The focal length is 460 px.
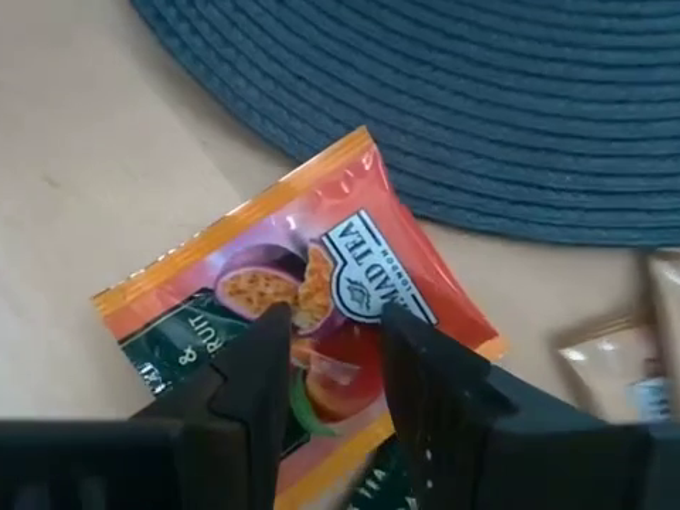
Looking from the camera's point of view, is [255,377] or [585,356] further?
[585,356]

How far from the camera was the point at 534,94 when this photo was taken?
11.7 cm

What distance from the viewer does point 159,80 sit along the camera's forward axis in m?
0.11

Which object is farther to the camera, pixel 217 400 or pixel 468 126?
pixel 468 126

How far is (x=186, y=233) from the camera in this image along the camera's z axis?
0.11 metres

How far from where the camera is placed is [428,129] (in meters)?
0.11

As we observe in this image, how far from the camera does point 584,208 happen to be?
11.5cm

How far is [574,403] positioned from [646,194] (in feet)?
0.18

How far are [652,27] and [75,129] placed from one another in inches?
5.80

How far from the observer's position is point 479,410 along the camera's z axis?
0.06 metres

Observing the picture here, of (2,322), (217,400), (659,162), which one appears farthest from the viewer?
(659,162)

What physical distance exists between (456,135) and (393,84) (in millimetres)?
20

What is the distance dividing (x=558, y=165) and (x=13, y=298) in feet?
0.44

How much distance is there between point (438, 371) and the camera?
0.246 feet

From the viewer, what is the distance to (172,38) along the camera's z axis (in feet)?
0.35

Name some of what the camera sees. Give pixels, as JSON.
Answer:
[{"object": "orange sachet", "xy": [298, 319]}]

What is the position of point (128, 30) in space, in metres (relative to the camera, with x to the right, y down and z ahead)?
(-0.053, -0.056, 0.109)

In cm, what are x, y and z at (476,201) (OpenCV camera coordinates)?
(3.2, -1.3, 11.3)
